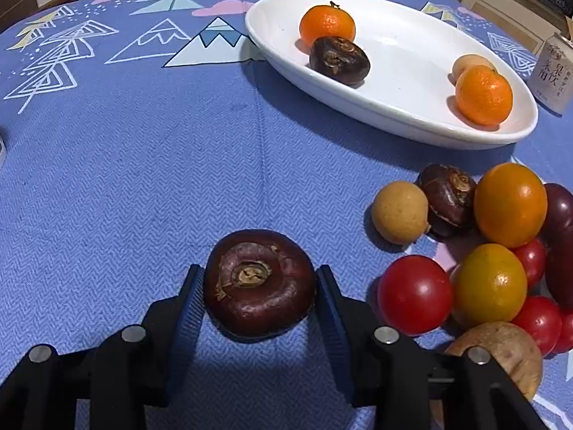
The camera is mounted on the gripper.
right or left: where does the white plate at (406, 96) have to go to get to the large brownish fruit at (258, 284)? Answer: Left
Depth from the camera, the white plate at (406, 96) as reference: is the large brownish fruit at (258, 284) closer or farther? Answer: Closer
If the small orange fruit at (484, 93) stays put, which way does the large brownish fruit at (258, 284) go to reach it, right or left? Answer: Right
